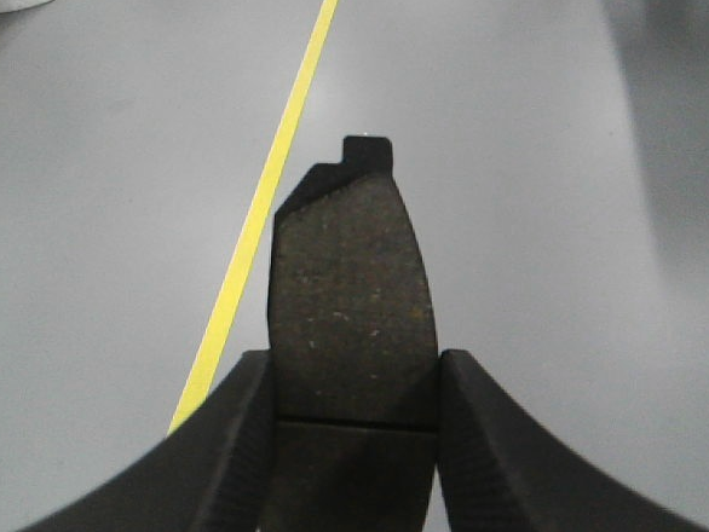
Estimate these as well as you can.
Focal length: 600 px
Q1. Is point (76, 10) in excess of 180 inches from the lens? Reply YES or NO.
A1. NO

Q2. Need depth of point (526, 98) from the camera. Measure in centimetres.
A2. It's about 175.8 centimetres away.

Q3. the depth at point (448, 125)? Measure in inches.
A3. It's 67.4 inches away.

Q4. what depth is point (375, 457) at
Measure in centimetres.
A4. Maybe 12.0 centimetres.

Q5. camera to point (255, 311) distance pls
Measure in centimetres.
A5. 134.7 centimetres or so.

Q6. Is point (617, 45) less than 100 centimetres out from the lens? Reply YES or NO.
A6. NO

